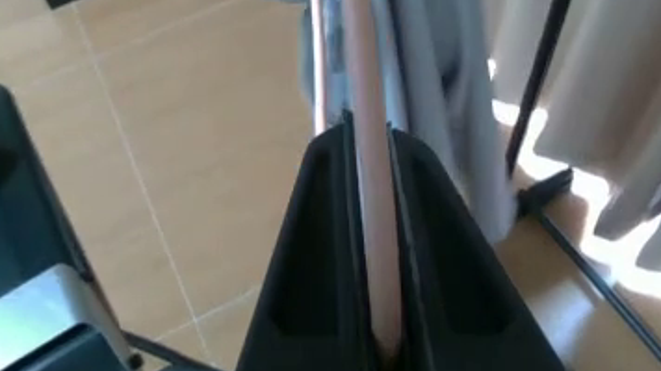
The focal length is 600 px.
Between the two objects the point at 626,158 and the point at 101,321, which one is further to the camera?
the point at 626,158

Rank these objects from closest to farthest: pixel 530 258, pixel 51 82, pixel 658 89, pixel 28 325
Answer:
pixel 28 325 → pixel 658 89 → pixel 530 258 → pixel 51 82

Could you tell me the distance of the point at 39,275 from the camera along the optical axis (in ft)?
1.324

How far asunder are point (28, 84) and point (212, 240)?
763mm

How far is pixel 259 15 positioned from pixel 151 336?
89.3 cm

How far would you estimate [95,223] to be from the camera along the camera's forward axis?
4.499ft

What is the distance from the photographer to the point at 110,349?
385mm

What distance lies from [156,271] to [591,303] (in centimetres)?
87.1

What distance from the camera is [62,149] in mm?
1503

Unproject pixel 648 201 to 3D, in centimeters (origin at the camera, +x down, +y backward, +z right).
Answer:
(2.8, -107.6, 56.6)

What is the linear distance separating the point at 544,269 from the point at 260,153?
66.8 centimetres

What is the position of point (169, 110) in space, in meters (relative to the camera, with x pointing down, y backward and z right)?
(-0.189, -1.522, -0.405)

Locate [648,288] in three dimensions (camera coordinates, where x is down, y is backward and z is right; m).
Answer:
(0.195, -1.149, 0.603)

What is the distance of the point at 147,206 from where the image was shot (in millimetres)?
1382

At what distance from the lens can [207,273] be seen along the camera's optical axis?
1.270 metres

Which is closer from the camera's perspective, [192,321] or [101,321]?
[101,321]

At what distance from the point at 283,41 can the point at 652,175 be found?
93.8cm

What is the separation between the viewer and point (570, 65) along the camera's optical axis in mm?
1097

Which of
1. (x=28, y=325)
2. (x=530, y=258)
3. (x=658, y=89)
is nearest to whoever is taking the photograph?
(x=28, y=325)

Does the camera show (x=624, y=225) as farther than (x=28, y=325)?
Yes

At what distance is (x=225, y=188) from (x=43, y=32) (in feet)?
2.705

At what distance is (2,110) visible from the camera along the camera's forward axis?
1.589 ft

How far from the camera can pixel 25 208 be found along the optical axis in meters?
0.437
